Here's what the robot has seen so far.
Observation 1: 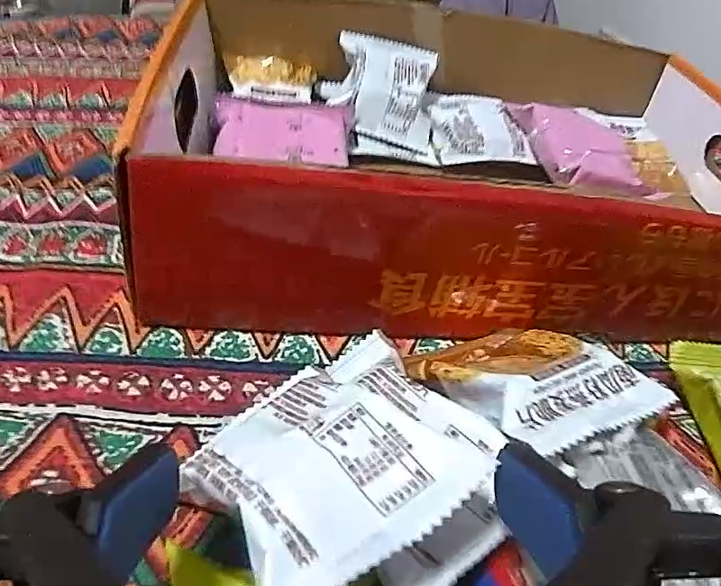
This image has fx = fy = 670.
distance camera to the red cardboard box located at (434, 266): 0.232 meters.
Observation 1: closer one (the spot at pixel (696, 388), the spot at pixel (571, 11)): The spot at pixel (696, 388).
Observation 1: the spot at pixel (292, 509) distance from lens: 0.140 meters.
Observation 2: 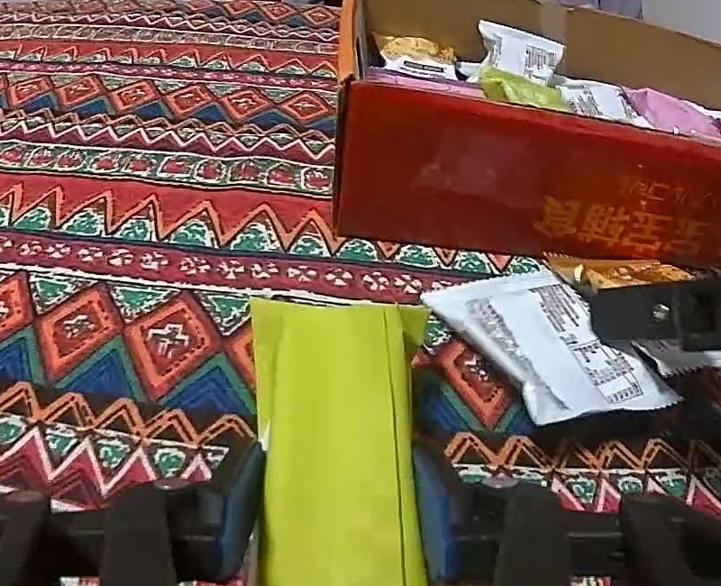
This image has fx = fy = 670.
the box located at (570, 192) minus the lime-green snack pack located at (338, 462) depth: 0.129 meters.
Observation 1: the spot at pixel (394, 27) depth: 0.398 meters.
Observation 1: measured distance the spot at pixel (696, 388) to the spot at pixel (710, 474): 0.034 meters.
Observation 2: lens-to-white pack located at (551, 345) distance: 0.226 meters.
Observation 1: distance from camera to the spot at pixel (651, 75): 0.431 meters.
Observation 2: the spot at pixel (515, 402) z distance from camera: 0.223 meters.
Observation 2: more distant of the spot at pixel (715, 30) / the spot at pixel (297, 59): The spot at pixel (715, 30).
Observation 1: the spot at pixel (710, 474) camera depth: 0.219 meters.
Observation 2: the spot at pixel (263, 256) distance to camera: 0.270 meters.
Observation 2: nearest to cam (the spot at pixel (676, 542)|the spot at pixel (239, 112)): The spot at pixel (676, 542).
